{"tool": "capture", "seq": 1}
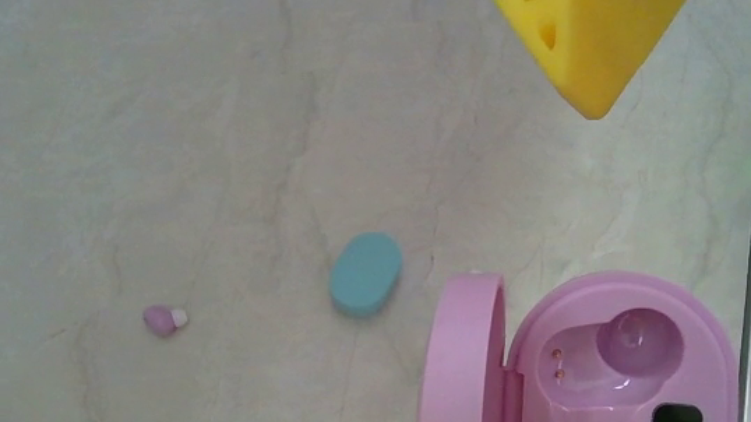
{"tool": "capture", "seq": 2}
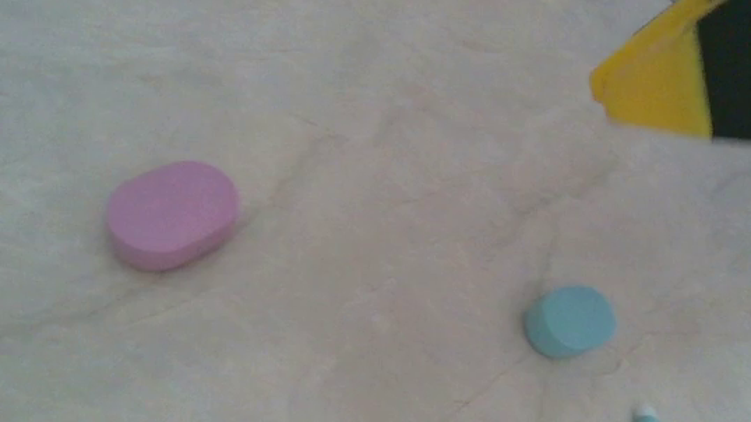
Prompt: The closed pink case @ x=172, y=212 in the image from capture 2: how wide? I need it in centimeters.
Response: ~6 centimetres

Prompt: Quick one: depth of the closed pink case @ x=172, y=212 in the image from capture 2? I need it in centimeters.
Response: ~25 centimetres

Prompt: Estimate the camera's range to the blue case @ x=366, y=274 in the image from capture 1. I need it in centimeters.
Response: ~37 centimetres

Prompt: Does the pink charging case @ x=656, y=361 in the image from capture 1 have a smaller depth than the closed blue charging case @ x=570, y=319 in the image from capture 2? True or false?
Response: true

